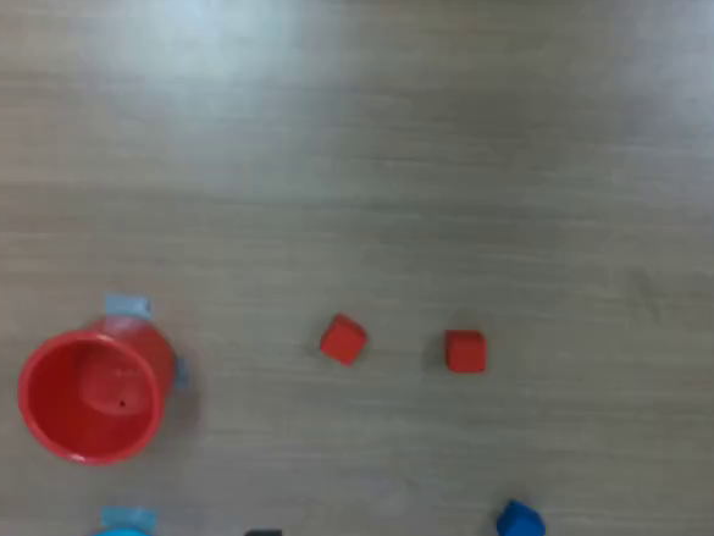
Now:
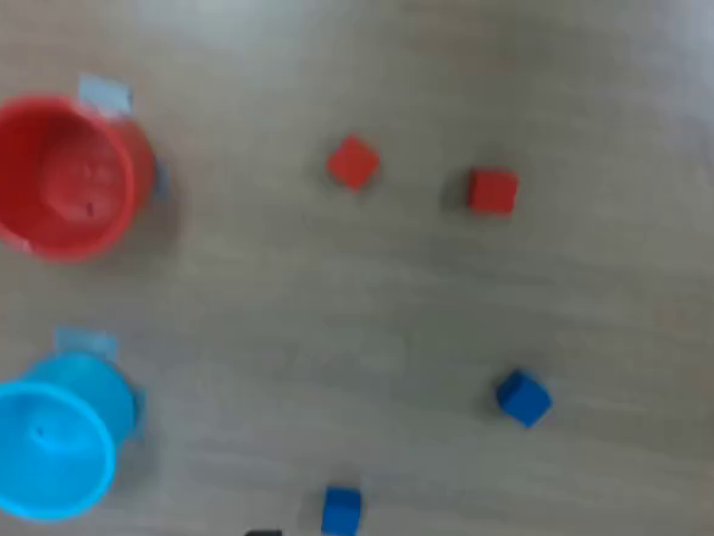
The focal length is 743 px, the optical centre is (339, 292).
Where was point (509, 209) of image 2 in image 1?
[482, 368]
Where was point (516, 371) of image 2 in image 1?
[511, 503]
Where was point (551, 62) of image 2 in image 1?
[500, 242]
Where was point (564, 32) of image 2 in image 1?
[508, 217]
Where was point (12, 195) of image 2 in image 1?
[57, 408]
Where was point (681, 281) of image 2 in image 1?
[644, 409]
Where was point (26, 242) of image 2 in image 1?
[73, 452]
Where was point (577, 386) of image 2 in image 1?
[568, 509]
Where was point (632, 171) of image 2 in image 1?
[585, 322]
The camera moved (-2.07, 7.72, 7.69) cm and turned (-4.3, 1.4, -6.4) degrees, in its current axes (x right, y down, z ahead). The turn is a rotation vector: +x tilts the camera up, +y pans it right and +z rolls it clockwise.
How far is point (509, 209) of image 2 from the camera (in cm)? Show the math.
In image 1: (482, 368)
Lens distortion: small
Corrected for the turn = (482, 368) rotated by (4.3, -1.4, 6.4) degrees = (456, 326)
Parallax in y = 326 - 209 = 117 px
Pixels from centre = 326 - 292 = 34 px
Depth = (focal length × move down - pixels from centre × move ahead) / parallax = (743 × 7.72 - 34 × 7.69) / 117 = (5735.96 - 261.46) / 117 = 5474.5 / 117 = 46.8 cm
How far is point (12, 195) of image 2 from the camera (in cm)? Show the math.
In image 1: (57, 408)
Lens distortion: small
Corrected for the turn = (57, 408) rotated by (4.3, -1.4, 6.4) degrees = (30, 319)
Parallax in y = 319 - 195 = 124 px
Pixels from centre = 319 - 292 = 27 px
Depth = (focal length × move down - pixels from centre × move ahead) / parallax = (743 × 7.72 - 27 × 7.69) / 124 = (5735.96 - 207.63) / 124 = 5528.33 / 124 = 44.6 cm
